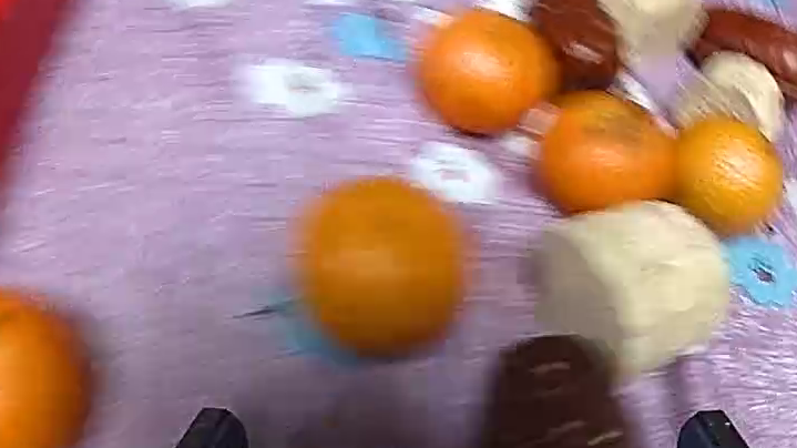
If a divider were set up midway between the orange @ <380, 251> and the tangerine @ <602, 155>, which compartment would the tangerine @ <602, 155> end up in, from the camera's view: right or left?
Right.

Which is safer from a crop that removes the top part of the photo, the orange @ <380, 251> or the tangerine @ <602, 155>?
The orange.

Which side of the tangerine @ <602, 155>, right or left from the camera's view, can a gripper come in from sideways with no risk of bumping the orange @ <380, 251>?
Right.

Would the orange @ <380, 251> have a bigger row number than the tangerine @ <602, 155> in an image array where row 0 is the top?
Yes.

